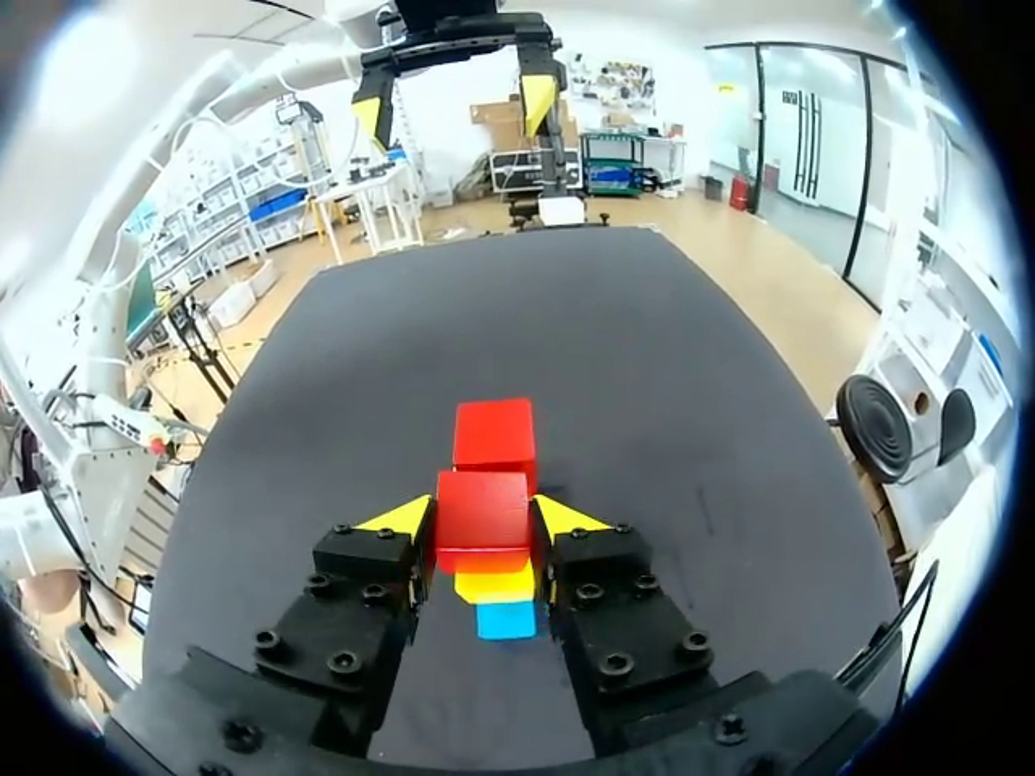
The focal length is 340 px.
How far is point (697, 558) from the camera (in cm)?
17.3
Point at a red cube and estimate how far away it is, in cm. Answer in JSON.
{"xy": [494, 440], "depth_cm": 12.7}
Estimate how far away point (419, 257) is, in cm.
56.0
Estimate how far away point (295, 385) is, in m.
0.352
